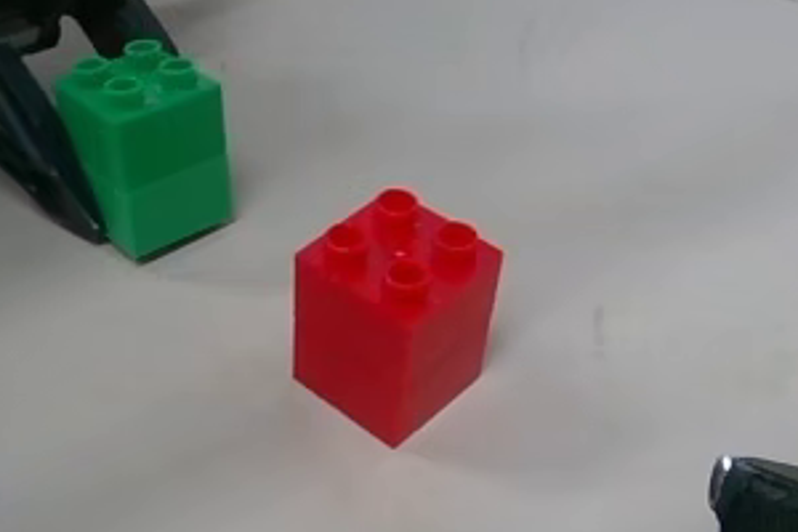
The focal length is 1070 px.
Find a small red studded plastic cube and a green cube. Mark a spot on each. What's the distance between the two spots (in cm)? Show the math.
Small red studded plastic cube: pixel (397, 288), depth ≈ 19.7 cm
Green cube: pixel (142, 110), depth ≈ 23.8 cm
Offset in the image plane ≈ 6.7 cm
Depth offset = 23.8 − 19.7 = 4.1 cm
Total distance = √(offset in the image plane² + depth offset²) = √(6.7² + 4.1²) = 7.9 cm
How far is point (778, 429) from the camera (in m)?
0.22
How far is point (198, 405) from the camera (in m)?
0.23
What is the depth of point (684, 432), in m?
0.22
